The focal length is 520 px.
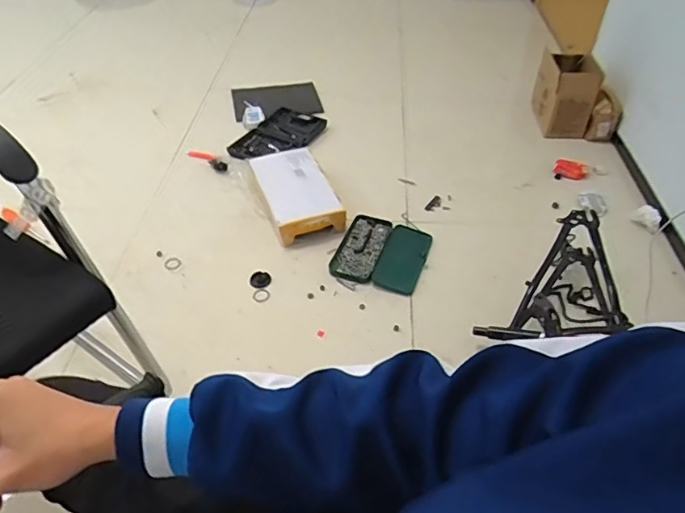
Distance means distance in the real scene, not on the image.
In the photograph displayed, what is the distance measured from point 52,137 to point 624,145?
1.863 meters

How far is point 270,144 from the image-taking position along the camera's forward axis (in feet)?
6.096

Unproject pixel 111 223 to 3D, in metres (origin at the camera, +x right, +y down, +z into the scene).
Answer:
(-0.718, -0.105, 1.672)

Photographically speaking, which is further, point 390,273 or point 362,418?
point 390,273

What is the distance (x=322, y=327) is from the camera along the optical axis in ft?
4.247

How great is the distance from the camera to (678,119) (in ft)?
3.474

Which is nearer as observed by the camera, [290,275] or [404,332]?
[404,332]

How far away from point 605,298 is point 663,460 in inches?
43.60

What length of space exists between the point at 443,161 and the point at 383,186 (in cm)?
22.3

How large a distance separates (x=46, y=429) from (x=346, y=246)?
114.6cm

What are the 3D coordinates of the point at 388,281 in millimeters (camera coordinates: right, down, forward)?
(124, 69, 1389)

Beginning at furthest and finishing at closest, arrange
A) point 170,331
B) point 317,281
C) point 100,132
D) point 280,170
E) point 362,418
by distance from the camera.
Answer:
point 100,132 > point 280,170 > point 317,281 > point 170,331 > point 362,418

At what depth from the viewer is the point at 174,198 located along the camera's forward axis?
5.467 ft

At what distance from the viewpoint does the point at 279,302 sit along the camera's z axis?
137.0cm

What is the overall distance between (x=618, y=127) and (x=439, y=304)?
107.6cm

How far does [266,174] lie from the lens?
1596mm

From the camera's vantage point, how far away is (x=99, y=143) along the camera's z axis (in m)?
1.772

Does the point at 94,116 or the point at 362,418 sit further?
the point at 94,116

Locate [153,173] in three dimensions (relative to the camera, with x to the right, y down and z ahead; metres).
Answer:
(-0.610, -0.269, 1.734)

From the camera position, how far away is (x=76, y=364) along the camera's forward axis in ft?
4.273

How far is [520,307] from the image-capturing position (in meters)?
1.263

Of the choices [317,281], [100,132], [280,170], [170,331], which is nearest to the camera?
[170,331]

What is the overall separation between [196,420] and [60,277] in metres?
0.537
